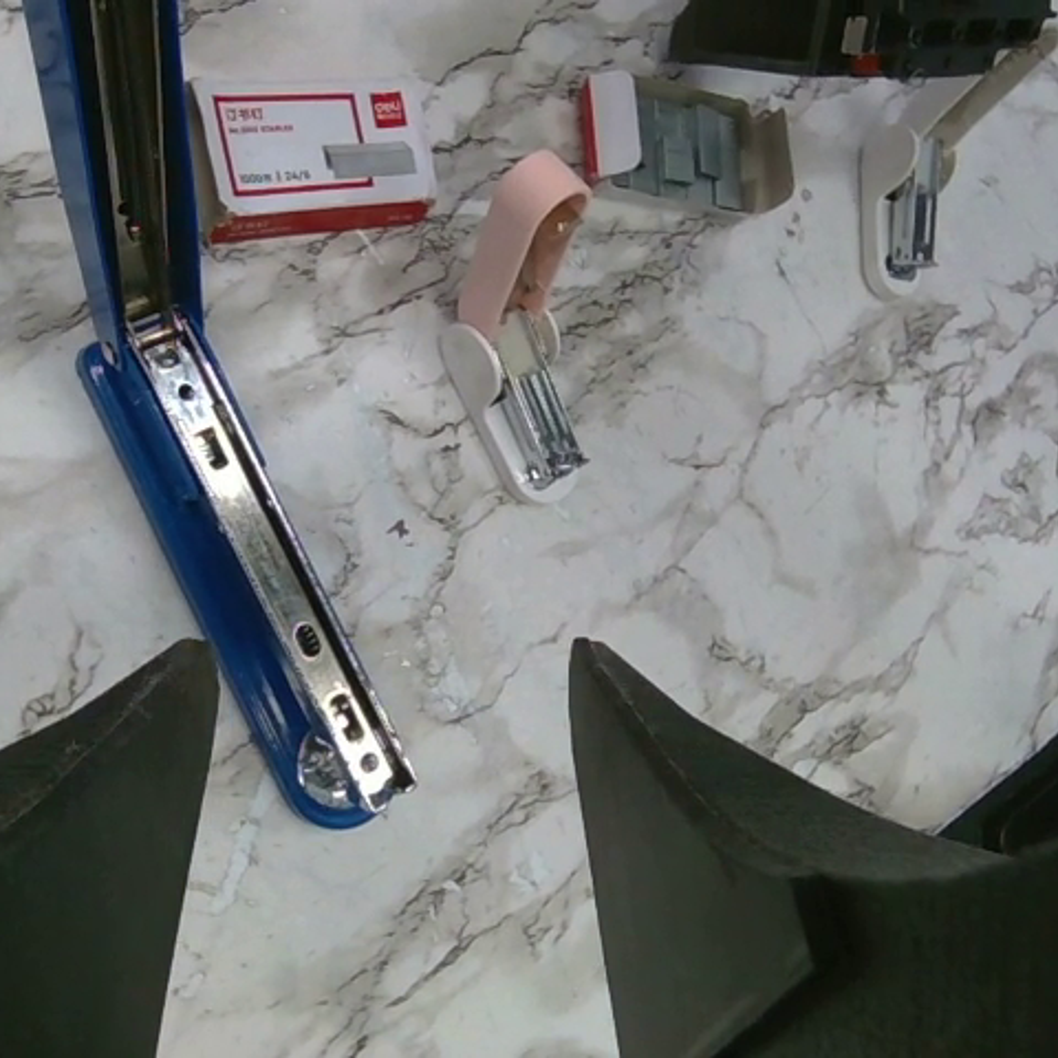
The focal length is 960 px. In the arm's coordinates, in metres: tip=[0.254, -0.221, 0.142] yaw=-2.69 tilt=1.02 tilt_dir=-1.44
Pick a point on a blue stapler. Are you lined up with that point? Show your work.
Blue stapler: at (106, 42)
Going straight down, the gripper lands at: (192, 639)
Offset right in the picture ~ -0.040 m
Offset up in the picture ~ 0.110 m
Picture right, in the arm's axes = (cos(yaw), sin(yaw)) = (cos(-2.69), sin(-2.69)) = (-0.900, -0.436)
Picture up, in the arm's axes = (-sin(yaw), cos(yaw)) = (0.436, -0.900)
Move = offset right * picture right + offset up * picture up = -0.040 * (-0.900, -0.436) + 0.110 * (0.436, -0.900) = (0.084, -0.082) m
Goal = tip + move = (0.254, -0.221) + (0.084, -0.082) = (0.338, -0.303) m
Length of the move = sqrt(0.084**2 + (-0.082)**2) = 0.117 m
Lined up (within 0.02 m)? 0.117 >= 0.02, so no
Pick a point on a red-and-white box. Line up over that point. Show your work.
Red-and-white box: at (320, 159)
Going straight down, the gripper lands at: (192, 639)
Offset right in the picture ~ 0.028 m
Offset up in the picture ~ 0.134 m
Picture right, in the arm's axes = (cos(yaw), sin(yaw)) = (cos(-2.69), sin(-2.69)) = (-0.900, -0.436)
Picture up, in the arm's axes = (-sin(yaw), cos(yaw)) = (0.436, -0.900)
Move = offset right * picture right + offset up * picture up = 0.028 * (-0.900, -0.436) + 0.134 * (0.436, -0.900) = (0.033, -0.133) m
Goal = tip + move = (0.254, -0.221) + (0.033, -0.133) = (0.287, -0.354) m
Length of the move = sqrt(0.033**2 + (-0.133)**2) = 0.137 m
Lined up already (within 0.02 m)? 0.137 >= 0.02, so no
